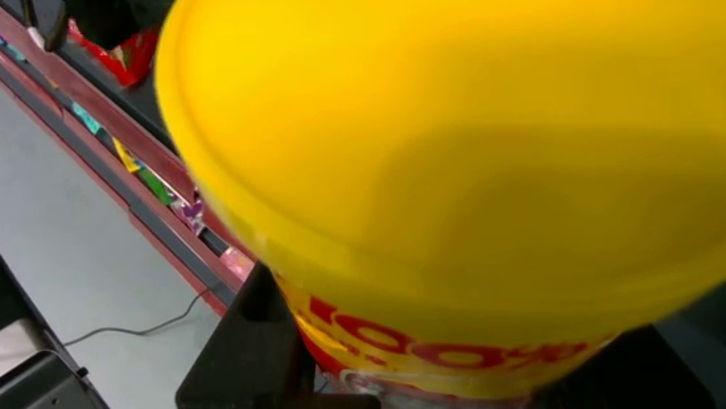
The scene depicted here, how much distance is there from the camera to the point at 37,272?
135.1cm

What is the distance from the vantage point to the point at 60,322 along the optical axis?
4.175 ft

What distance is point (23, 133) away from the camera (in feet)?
5.343

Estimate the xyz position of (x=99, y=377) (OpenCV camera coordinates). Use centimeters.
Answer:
(-70.5, 46.7, 119.6)

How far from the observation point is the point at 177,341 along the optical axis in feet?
4.023

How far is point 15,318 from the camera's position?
47.3 centimetres

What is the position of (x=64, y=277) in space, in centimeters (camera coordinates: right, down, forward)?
(-88.7, 21.9, 133.4)

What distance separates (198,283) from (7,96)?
1.194 m

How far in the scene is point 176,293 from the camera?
127.7 cm

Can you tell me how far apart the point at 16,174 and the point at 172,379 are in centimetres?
94.6

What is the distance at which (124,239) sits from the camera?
137.5cm

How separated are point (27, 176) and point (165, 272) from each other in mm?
669

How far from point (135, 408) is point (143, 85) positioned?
1.003 m

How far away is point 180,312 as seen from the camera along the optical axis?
49.23 inches

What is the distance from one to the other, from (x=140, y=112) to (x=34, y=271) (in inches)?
47.63

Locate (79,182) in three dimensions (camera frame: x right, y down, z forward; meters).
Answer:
(-0.941, -0.072, 1.496)

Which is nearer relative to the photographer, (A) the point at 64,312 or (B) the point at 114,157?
(B) the point at 114,157

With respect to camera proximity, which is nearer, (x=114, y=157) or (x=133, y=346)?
(x=114, y=157)

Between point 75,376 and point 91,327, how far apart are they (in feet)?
3.092

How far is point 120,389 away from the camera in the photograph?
3.856 ft
